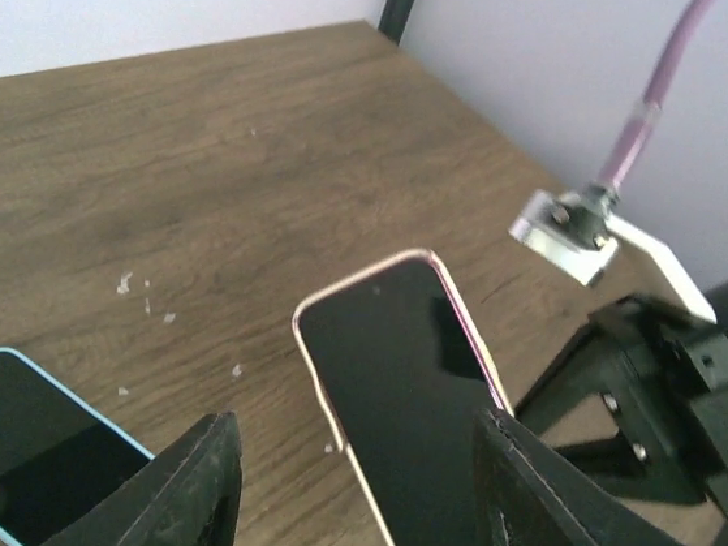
sideways move to the phone at (25, 454)	left by 19 cm
hand-cam up/down offset from the gripper axis to the phone at (25, 454)	down by 16 cm
the phone at (25, 454) offset from the fingertips along pointing direction	15 cm
